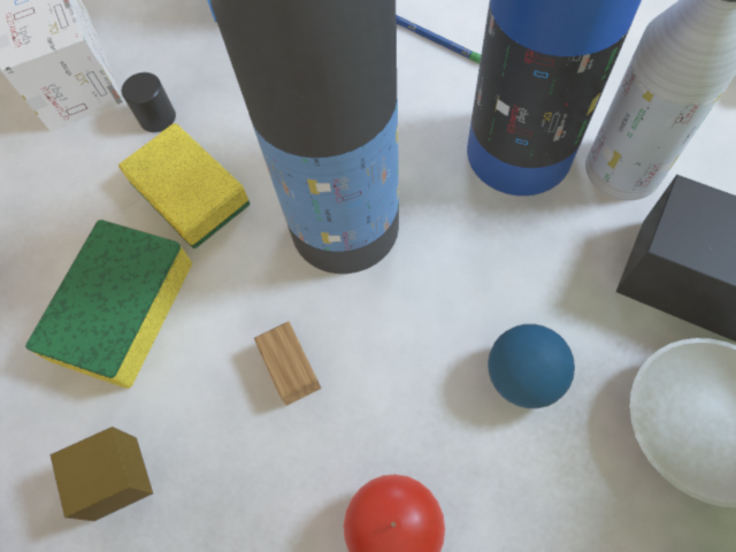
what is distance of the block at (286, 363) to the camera Approximately 43.3 cm.
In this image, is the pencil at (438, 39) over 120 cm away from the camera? No.
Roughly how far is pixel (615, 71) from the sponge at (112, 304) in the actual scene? ~46.4 cm
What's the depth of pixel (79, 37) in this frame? Roughly 50.1 cm from the viewpoint.
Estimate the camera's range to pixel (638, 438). Depth: 39.6 cm.
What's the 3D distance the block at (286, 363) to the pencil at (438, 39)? Looks like 33.4 cm.
